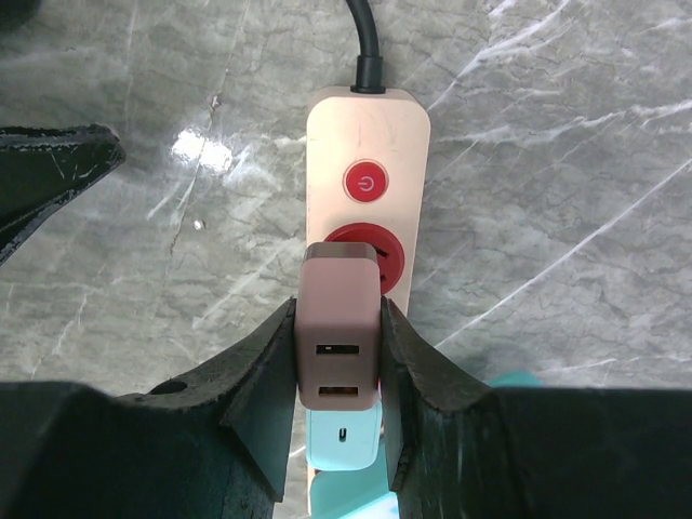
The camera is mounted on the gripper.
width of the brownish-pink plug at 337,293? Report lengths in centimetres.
2.4 centimetres
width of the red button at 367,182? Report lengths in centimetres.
1.6 centimetres
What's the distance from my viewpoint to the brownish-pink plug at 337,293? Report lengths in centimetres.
13.0 centimetres
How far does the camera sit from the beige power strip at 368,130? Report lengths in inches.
6.1 inches
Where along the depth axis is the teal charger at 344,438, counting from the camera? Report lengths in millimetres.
162 millimetres
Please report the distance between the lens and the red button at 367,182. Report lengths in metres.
0.161 metres
